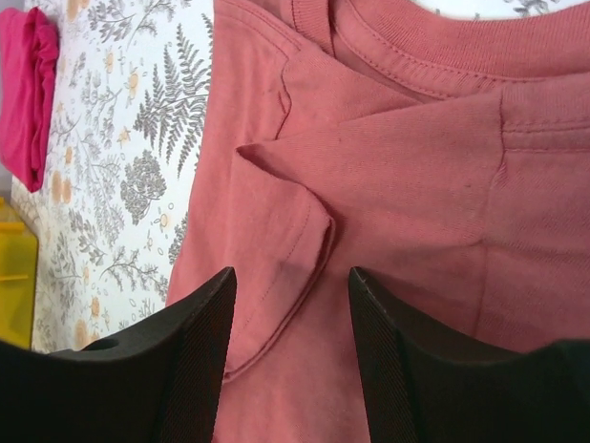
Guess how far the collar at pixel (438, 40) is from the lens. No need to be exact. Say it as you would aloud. thirteen centimetres
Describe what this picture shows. A gripper with two black fingers is positioned over a reddish-pink garment with a folded sleeve, lying on a white cloth with a botanical print, with bright pink and yellow items at the left edge.
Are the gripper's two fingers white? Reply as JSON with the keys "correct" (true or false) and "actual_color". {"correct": false, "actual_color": "black"}
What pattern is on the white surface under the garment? Ferns, leaves and flowers
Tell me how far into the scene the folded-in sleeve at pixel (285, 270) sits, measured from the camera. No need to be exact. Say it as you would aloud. sixteen centimetres
